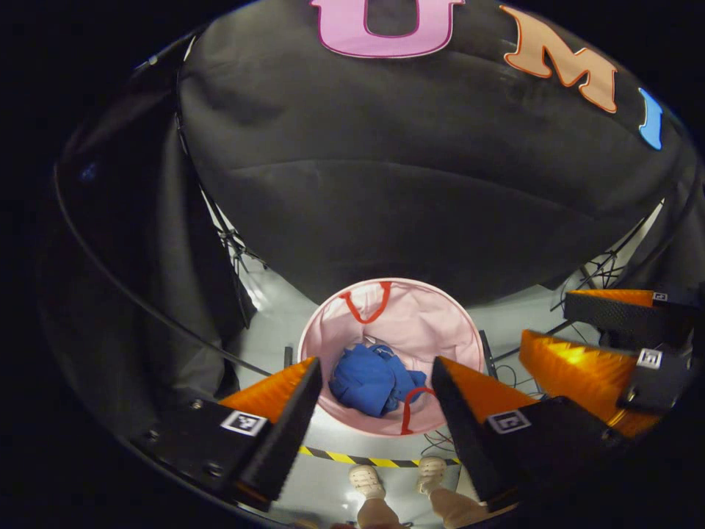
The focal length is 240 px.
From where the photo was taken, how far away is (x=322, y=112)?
1.116ft

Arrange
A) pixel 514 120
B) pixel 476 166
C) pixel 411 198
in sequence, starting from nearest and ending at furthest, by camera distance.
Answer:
pixel 514 120 → pixel 476 166 → pixel 411 198

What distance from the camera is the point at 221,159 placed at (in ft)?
1.391

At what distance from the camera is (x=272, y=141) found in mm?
396

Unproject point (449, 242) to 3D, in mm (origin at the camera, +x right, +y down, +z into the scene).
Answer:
(253, -66, 576)

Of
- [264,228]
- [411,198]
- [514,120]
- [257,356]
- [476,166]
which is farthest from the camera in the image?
[257,356]

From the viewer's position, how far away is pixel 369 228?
57.4cm

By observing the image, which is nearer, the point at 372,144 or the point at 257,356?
the point at 372,144

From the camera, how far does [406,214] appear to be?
52.7 centimetres

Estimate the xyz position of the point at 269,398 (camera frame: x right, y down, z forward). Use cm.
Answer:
(-4.2, 7.2, 9.1)

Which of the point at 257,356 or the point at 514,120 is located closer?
the point at 514,120

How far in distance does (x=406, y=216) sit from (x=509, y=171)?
0.271m

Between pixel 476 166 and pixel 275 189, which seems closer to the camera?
pixel 476 166

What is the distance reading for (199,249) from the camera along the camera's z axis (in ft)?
1.991

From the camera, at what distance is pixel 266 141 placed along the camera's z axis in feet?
1.296

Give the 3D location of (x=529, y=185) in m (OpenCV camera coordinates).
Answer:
(0.402, -0.213, 0.400)

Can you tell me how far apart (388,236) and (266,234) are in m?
0.336

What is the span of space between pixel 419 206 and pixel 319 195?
0.231 meters

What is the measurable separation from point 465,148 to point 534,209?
0.899ft

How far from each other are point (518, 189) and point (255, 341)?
102.6 centimetres

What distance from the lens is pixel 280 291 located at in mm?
944

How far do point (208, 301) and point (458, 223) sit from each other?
2.598ft

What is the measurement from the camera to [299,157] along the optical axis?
430 millimetres
